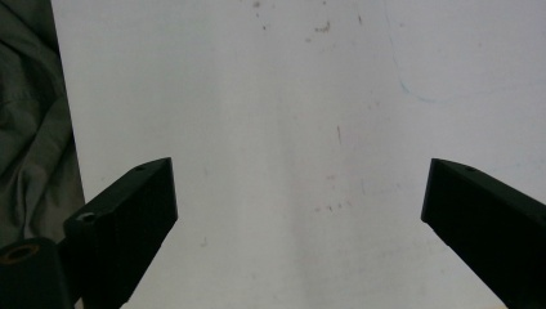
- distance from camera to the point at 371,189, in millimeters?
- The point at 371,189 sits about 254 mm away.
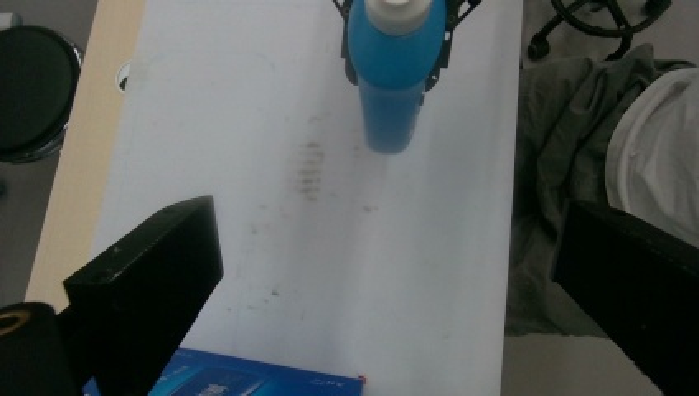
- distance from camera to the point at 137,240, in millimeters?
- The point at 137,240 sits about 71 mm away.
